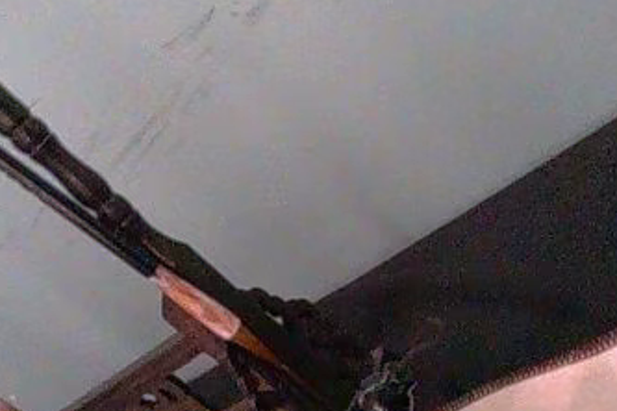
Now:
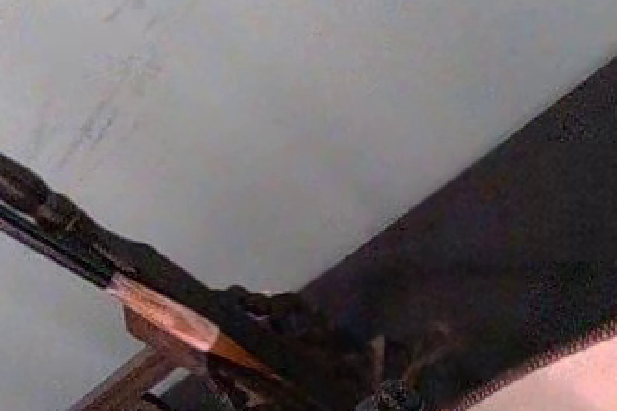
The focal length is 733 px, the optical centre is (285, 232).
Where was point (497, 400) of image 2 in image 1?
[475, 409]
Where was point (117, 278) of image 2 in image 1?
[160, 270]
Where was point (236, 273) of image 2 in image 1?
[258, 278]
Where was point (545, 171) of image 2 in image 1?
[541, 214]
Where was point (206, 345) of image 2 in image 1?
[228, 334]
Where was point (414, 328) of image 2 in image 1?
[409, 342]
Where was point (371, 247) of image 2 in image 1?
[382, 269]
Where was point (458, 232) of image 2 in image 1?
[459, 262]
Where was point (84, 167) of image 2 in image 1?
[130, 173]
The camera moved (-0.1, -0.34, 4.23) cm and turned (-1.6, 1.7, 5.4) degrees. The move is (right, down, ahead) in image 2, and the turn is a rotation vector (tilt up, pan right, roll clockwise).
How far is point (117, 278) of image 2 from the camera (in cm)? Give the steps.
Same point in image 1: (160, 270)
Lens distortion: small
Corrected for the turn = (160, 270) rotated by (1.6, -1.7, -5.4) degrees = (141, 262)
Shift in x = 141 − 117 = 24 px
Pixels from centre = 141 − 285 = -144 px
Depth = (focal length × move right − pixels from centre × move ahead) / shift = (733 × (-0.1) − (-144) × 4.23) / 24 = (-73.3 − (-609.12)) / 24 = 535.82 / 24 = 22.3 cm
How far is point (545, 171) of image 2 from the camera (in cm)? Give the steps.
Same point in image 1: (541, 214)
Lens distortion: small
Corrected for the turn = (541, 214) rotated by (1.6, -1.7, -5.4) degrees = (513, 171)
Shift in x = 513 − 545 = -32 px
Pixels from centre = 513 − 285 = 228 px
Depth = (focal length × move right − pixels from centre × move ahead) / shift = (733 × (-0.1) − 228 × 4.23) / (-32) = (-73.3 − 964.44) / (-32) = -1037.74 / (-32) = 32.4 cm
